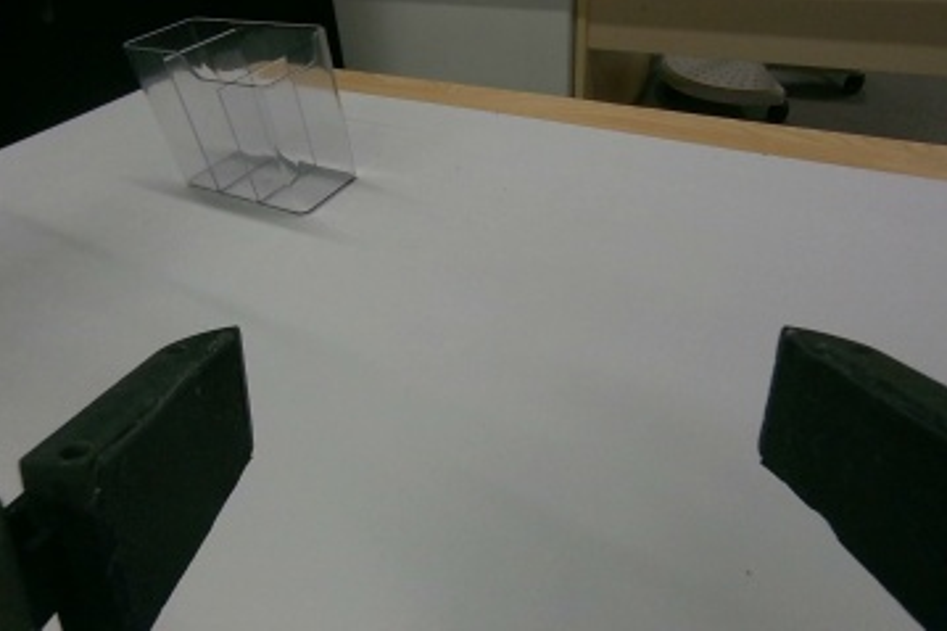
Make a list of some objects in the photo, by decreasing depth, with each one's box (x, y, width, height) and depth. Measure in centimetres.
1. office chair: [657, 55, 208, 69]; 169.4 cm
2. clear plastic container: [124, 18, 232, 196]; 33.7 cm

